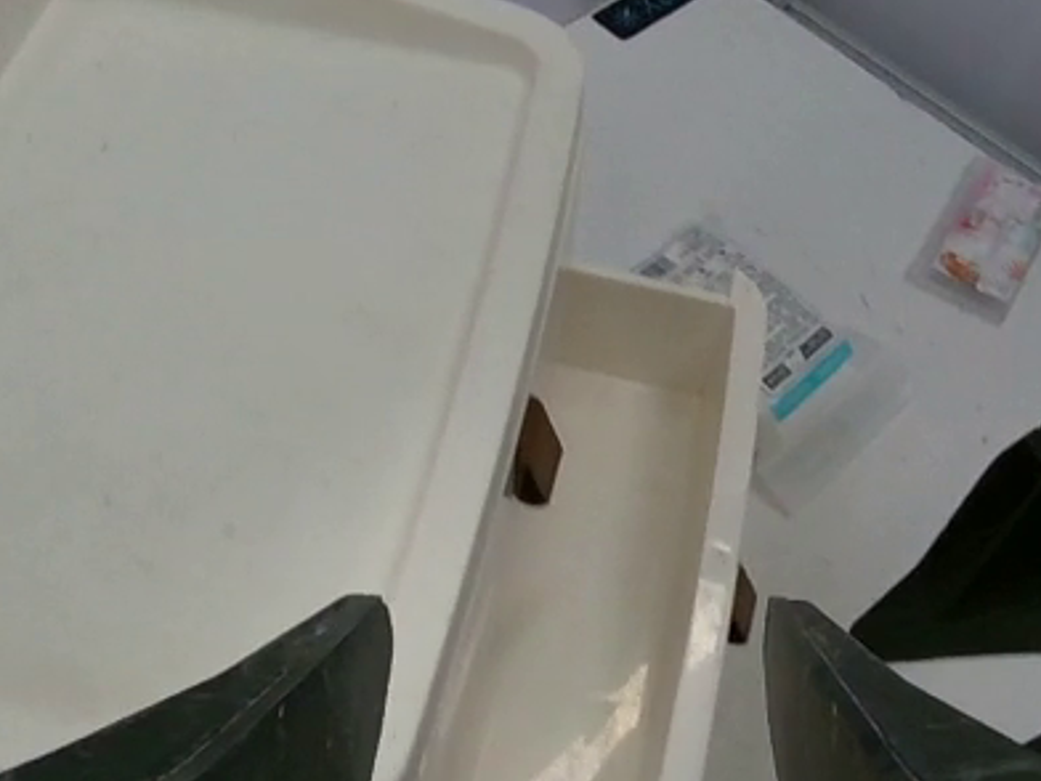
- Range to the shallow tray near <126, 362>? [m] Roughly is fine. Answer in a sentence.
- The estimated depth of the shallow tray near <126, 362> from the camera is 0.28m.
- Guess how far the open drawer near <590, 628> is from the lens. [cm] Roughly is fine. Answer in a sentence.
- The distance from the camera to the open drawer near <590, 628> is 43cm.
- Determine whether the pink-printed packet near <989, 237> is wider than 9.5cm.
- no
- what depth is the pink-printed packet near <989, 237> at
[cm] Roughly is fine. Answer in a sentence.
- Looking through the camera, the pink-printed packet near <989, 237> is about 65cm away.
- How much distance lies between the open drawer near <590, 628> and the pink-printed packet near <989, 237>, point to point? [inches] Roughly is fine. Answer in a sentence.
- The 3D distance between the open drawer near <590, 628> and the pink-printed packet near <989, 237> comes to 15in.
